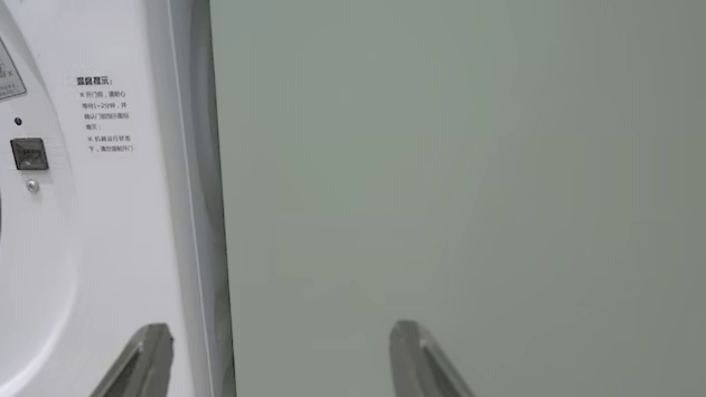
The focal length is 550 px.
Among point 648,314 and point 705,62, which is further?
point 648,314

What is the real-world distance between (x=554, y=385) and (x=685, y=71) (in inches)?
9.84

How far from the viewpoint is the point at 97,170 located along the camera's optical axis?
0.362m

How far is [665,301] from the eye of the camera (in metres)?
0.446

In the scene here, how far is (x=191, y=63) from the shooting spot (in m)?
0.367

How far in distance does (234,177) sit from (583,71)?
0.771 feet

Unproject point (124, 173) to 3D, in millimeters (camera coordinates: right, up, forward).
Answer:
(-155, 18, 364)

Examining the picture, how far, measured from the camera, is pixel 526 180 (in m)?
0.405

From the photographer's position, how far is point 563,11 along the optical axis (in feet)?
1.220

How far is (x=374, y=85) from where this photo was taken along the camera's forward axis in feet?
1.231

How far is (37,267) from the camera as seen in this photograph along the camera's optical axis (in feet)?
1.322

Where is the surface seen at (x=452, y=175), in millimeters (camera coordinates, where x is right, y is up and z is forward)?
(67, 14, 399)

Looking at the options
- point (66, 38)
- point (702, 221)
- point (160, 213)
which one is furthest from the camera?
point (702, 221)

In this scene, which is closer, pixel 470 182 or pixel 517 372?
pixel 470 182

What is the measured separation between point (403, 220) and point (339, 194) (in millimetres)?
50

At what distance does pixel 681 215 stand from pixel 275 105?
298 mm

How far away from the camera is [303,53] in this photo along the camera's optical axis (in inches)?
14.39

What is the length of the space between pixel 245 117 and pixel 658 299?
1.118ft

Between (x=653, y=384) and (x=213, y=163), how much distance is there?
0.404 meters

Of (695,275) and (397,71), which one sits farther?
(695,275)

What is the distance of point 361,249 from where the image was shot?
0.412 meters

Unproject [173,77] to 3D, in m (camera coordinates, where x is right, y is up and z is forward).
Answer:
(-0.116, 0.078, 0.360)

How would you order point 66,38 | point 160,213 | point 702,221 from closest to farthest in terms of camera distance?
point 66,38
point 160,213
point 702,221
